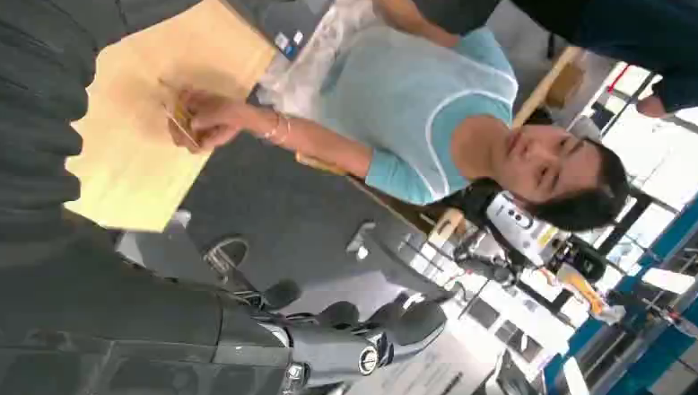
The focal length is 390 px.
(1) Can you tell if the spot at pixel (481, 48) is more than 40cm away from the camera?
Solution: Yes.
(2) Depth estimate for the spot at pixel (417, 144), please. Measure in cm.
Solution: It's 84.4cm away.
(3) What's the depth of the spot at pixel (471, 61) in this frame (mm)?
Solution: Somewhere near 827mm.
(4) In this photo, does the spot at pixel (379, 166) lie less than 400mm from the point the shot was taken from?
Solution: No.
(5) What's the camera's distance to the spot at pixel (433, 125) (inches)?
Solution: Looks like 32.5in.
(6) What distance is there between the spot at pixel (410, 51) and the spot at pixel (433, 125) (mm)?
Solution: About 176mm, straight-line.
